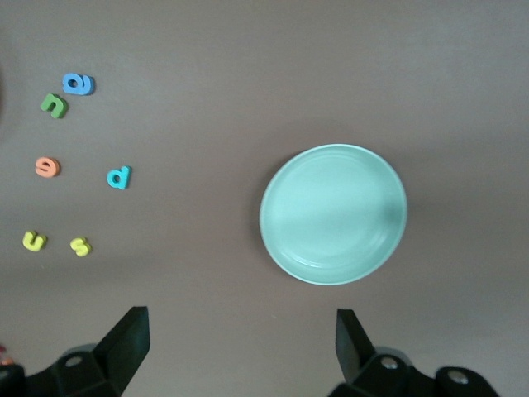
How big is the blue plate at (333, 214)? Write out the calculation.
Physical size: about 19.9 cm
Edge pixels: (259, 214), (406, 214)
Apparent size = 406 - 259 = 147 px
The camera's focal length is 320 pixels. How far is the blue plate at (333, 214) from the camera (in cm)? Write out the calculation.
Depth = focal length * physical size / apparent size = 320 * 19.9 / 147 = 43.3 cm
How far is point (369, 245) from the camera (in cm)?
45.9
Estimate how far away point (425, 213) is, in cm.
46.1
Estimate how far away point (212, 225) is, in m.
0.45
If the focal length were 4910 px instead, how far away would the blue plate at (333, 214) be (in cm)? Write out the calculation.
Depth = focal length * physical size / apparent size = 4910 * 19.9 / 147 = 664.7 cm
